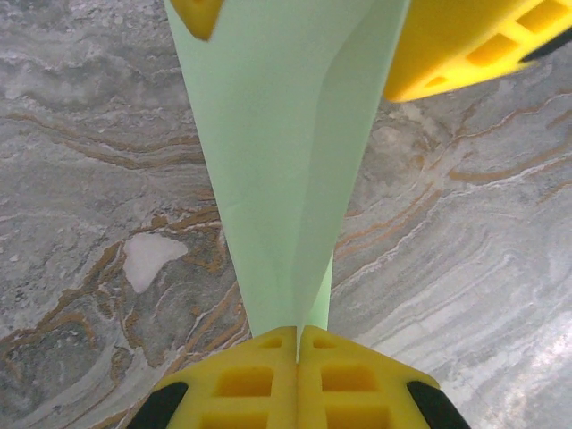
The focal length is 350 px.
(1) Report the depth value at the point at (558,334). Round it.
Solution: 0.10 meters.
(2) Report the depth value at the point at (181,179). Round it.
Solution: 0.12 meters.
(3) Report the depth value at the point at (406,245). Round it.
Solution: 0.11 meters.
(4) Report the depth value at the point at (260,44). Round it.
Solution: 0.11 meters.
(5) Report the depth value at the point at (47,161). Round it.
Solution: 0.13 meters.
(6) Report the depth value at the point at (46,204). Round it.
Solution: 0.12 meters.
